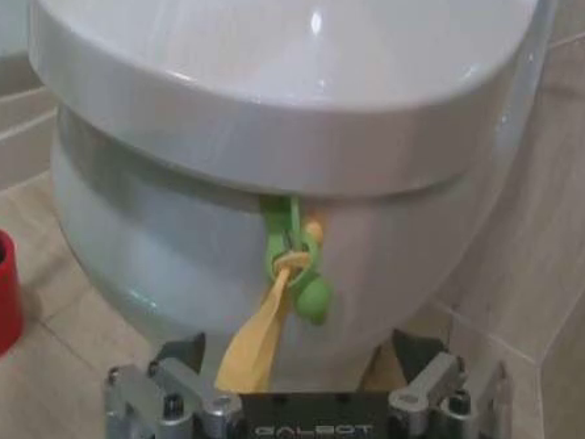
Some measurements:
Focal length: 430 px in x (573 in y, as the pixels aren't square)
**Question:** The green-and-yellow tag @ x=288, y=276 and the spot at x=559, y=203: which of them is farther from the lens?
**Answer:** The spot at x=559, y=203 is more distant.

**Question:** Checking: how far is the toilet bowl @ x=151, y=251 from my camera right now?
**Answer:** 24.9 centimetres or so.

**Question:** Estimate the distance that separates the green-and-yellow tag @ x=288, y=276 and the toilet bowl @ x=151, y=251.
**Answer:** Roughly 8.8 centimetres in a straight line.

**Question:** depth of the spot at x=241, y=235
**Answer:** About 23.5 centimetres from the camera.

